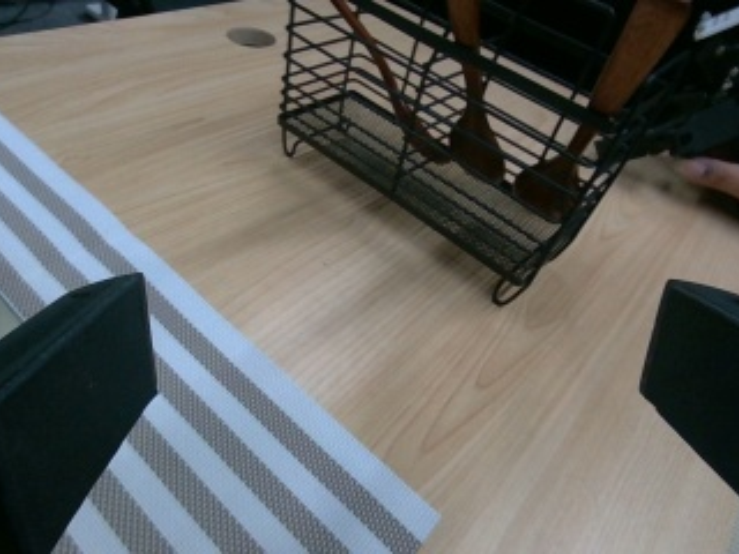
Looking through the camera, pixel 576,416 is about 0.26 m away.
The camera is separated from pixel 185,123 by 0.38 m.
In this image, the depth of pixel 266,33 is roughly 0.52 m.
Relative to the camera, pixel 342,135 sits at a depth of 0.40 m.
